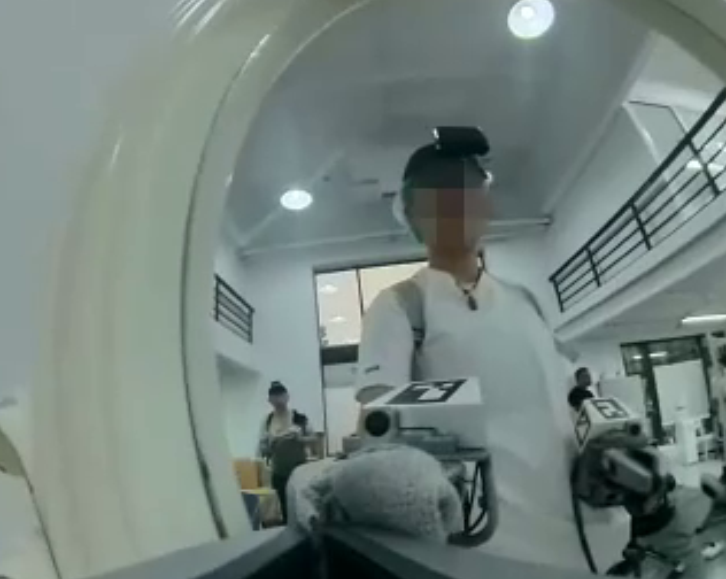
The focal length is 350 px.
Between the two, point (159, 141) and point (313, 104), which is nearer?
point (159, 141)

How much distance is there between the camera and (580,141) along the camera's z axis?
16.064 ft

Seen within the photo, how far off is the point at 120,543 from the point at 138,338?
0.221 feet

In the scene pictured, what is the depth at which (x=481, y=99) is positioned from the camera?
4.38 m

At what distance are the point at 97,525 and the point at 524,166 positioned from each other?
20.688 ft

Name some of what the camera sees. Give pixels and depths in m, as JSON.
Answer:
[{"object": "cloth", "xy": [371, 483], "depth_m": 0.103}]

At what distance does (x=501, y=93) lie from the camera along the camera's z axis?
4.29 m

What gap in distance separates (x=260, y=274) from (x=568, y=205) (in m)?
5.53

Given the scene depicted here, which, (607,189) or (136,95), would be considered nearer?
(136,95)

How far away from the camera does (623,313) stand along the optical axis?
179.33 inches

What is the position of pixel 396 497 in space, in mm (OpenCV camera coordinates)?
(13, 67, 100)

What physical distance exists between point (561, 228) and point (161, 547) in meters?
6.97

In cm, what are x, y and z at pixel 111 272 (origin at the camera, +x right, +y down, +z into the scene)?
(-8.9, -1.0, 10.6)

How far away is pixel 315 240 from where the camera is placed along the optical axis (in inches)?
257.50

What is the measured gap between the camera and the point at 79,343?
93 mm

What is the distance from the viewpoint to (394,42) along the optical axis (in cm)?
363.0

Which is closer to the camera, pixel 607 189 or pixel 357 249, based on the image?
pixel 607 189

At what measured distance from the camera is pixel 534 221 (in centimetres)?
638.2
